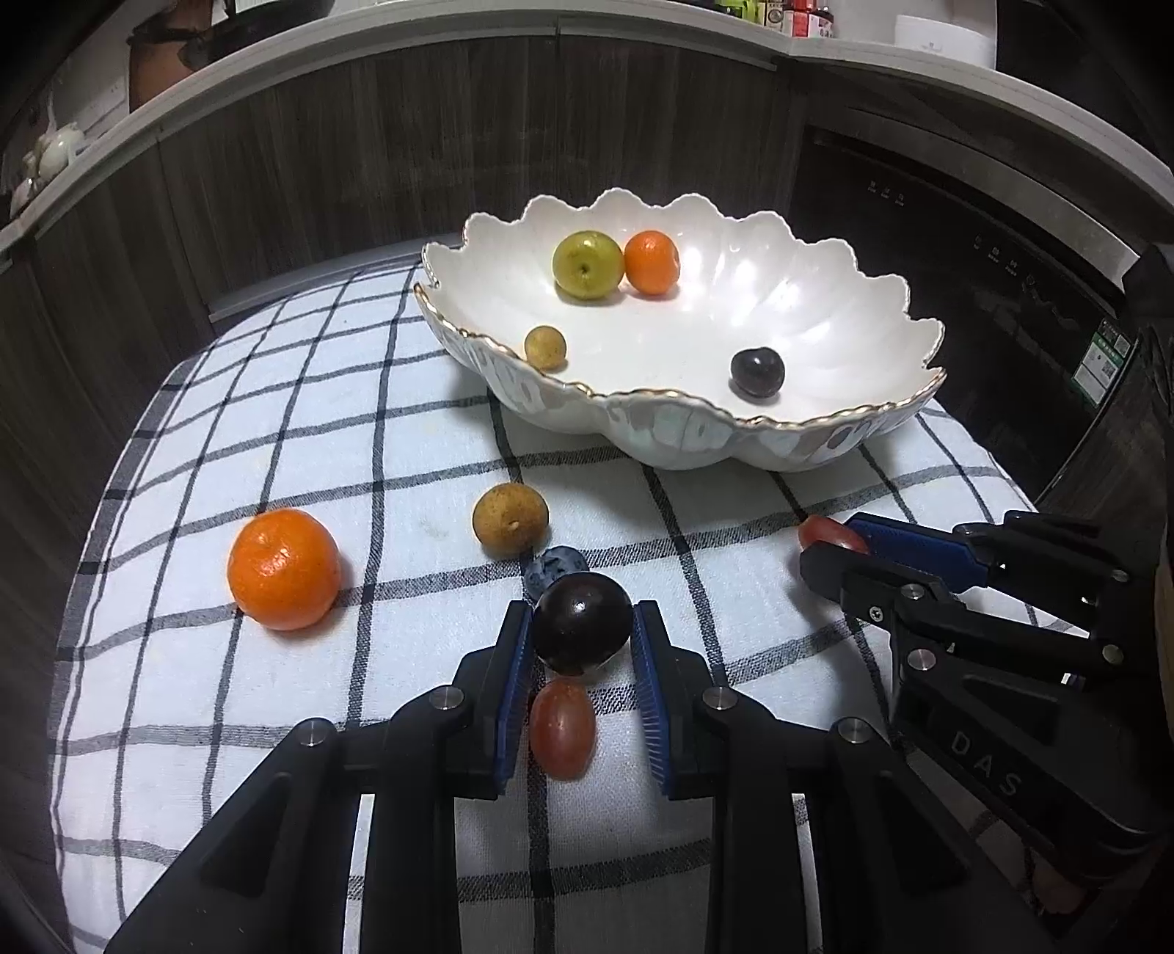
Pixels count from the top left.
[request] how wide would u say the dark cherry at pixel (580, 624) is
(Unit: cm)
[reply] 3
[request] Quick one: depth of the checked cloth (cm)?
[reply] 22
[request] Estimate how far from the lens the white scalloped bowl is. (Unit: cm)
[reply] 23
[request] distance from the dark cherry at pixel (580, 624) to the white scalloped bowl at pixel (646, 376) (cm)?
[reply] 16
